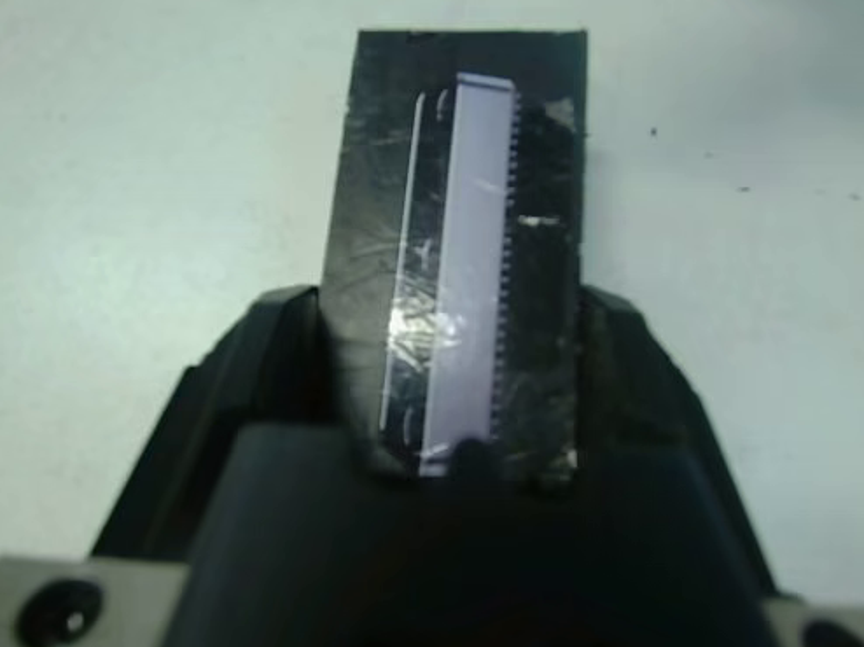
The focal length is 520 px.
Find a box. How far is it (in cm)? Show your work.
Position in the image: (455, 226)
Edges: (327, 249), (577, 257)
Size in the image = sqrt((577 - 327)**2 + (257 - 249)**2) = 250 px
Physical size ~ 4.8 cm
Depth = focal length * physical size / size in the image = 520 * 4.8 / 250 = 10.0 cm
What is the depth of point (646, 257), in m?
0.134
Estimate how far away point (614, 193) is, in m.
0.137
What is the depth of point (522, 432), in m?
0.090
